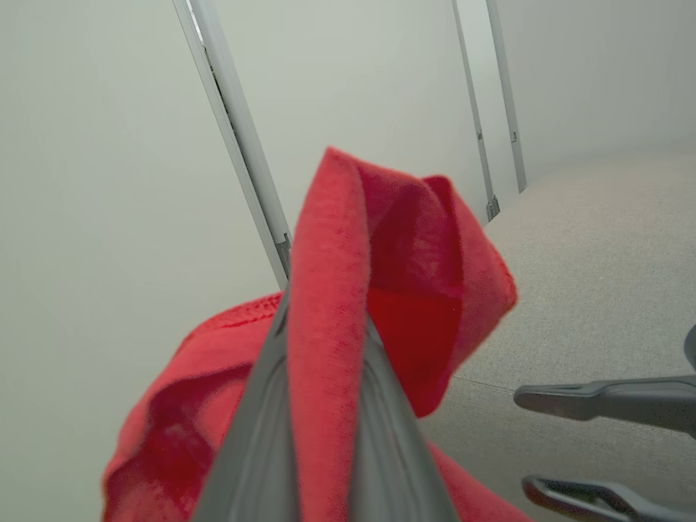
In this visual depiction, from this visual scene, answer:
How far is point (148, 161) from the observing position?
552 mm

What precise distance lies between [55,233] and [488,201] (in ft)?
4.709

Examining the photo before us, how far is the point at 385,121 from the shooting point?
1.026 meters

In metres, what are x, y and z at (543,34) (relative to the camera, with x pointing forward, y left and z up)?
(1.146, -0.596, 0.694)

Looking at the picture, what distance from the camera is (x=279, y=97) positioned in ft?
2.454

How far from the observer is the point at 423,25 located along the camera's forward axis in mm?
1171

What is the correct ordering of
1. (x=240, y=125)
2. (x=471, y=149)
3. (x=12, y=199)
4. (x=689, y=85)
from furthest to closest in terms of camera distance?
1. (x=471, y=149)
2. (x=689, y=85)
3. (x=240, y=125)
4. (x=12, y=199)

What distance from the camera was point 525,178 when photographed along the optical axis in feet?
4.687

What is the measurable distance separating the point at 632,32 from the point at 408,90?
62.0 centimetres

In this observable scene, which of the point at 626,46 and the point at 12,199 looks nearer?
the point at 12,199

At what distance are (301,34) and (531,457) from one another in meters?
0.847

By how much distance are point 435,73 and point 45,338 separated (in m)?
1.245

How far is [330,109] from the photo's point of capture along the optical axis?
2.829ft

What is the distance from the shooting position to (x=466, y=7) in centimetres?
125.7

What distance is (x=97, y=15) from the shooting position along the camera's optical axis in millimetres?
493

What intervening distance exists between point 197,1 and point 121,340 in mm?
563

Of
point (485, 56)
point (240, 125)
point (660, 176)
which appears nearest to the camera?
point (240, 125)

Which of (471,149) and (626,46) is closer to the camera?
(626,46)

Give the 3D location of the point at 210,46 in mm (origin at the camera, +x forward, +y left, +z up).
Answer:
(628, 238, 371)

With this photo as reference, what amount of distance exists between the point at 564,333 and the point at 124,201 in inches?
24.03

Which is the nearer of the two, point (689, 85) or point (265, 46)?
point (265, 46)

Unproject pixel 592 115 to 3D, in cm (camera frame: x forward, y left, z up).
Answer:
(118.7, -76.2, 45.4)

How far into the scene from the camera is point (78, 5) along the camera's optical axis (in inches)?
18.70
